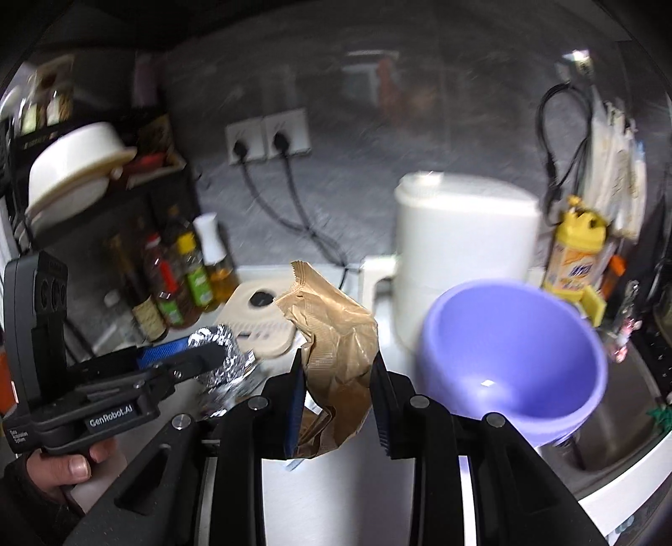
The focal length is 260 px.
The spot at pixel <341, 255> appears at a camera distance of 21.9 inches.
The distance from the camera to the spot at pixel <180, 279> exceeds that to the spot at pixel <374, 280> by 2.8 inches.
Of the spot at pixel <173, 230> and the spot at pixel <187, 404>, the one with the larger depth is the spot at pixel <173, 230>.
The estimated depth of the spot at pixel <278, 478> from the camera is 9.6 inches.
